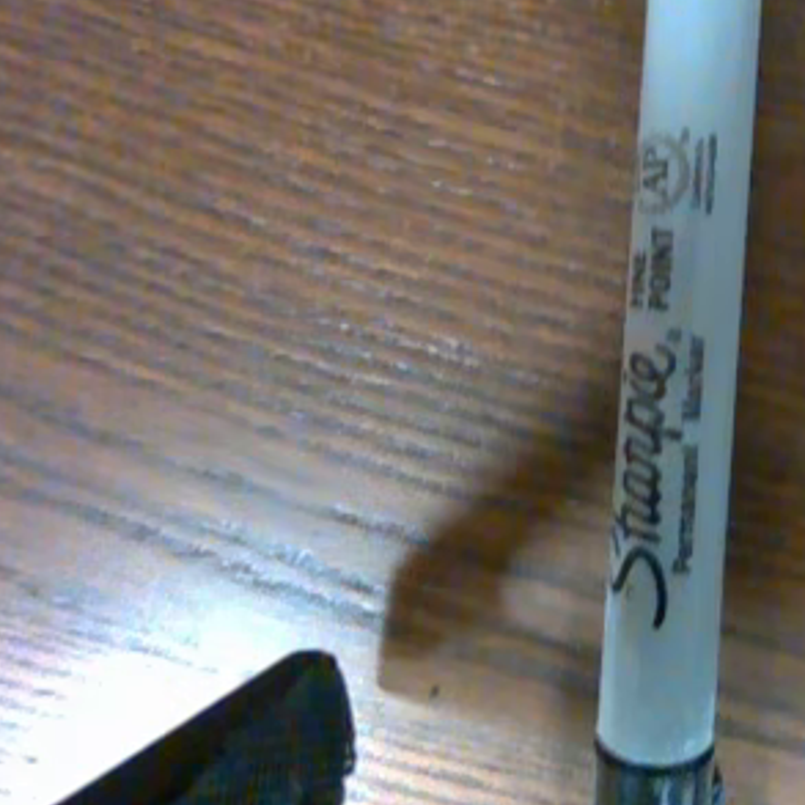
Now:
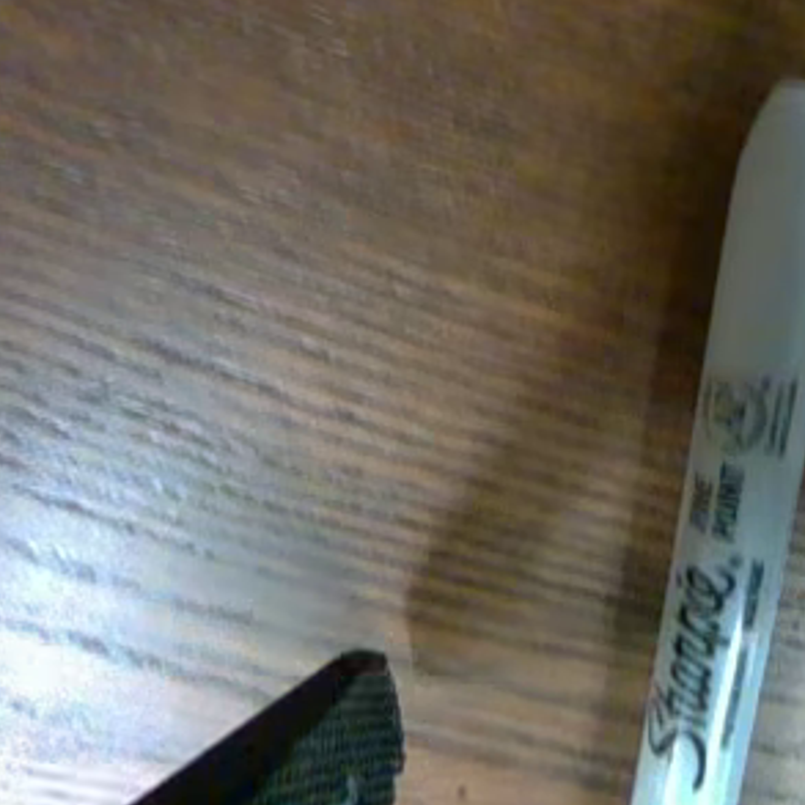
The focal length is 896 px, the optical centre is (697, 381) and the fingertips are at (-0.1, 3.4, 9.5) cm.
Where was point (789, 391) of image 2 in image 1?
[710, 146]
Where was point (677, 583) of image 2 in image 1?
[625, 382]
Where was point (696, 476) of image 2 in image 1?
[634, 258]
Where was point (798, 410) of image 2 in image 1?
[722, 163]
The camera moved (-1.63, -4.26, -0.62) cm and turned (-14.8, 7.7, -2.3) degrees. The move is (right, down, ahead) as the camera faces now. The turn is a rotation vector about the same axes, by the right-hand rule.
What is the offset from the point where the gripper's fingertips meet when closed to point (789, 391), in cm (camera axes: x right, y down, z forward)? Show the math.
Same point in image 1: (710, 146)
Lens distortion: small
Corrected for the turn = (710, 146) rotated by (14.8, -7.7, 2.3) degrees = (599, -131)
Shift in y = -131 - 391 = -522 px
Pixels from centre = -131 - 381 = -512 px
Depth = (focal length * move down - pixels from centre * move ahead) / shift = (896 * (-4.26) - (-512) * (-0.62)) / (-522) = (-3816.96 - 317.44) / (-522) = -4134.4 / (-522) = 7.9 cm
Right of the camera = (x - centre x) * depth / focal length = (789 - 697) * 7.9 / 896 = 0.8 cm
Down from the camera = (y - centre y) * depth / focal length = (391 - 381) * 7.9 / 896 = 0.1 cm
From the fingertips = (right, down, depth) - fingertips = (0.8, 0.1, 7.9) - (-0.1, 3.4, 9.5) = (0.9, -3.3, -1.6) cm
Would closing now pinch that exact spot? no
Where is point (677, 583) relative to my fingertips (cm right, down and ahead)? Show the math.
Same point in image 1: (625, 382)
Lens distortion: small
Corrected for the turn = (625, 382) rotated by (14.8, -7.7, 2.3) degrees = (501, 137)
Shift in y = 137 - 583 = -446 px
Pixels from centre = 137 - 381 = -244 px
Depth = (focal length * move down - pixels from centre * move ahead) / shift = (896 * (-4.26) - (-244) * (-0.62)) / (-446) = (-3816.96 - 151.28) / (-446) = -3968.24 / (-446) = 8.9 cm
Right of the camera = (x - centre x) * depth / focal length = (677 - 697) * 8.9 / 896 = -0.2 cm
Down from the camera = (y - centre y) * depth / focal length = (583 - 381) * 8.9 / 896 = 2.0 cm
From the fingertips = (right, down, depth) - fingertips = (-0.2, 2.0, 8.9) - (-0.1, 3.4, 9.5) = (-0.1, -1.4, -0.6) cm
Would closing now pinch that exact spot? maybe
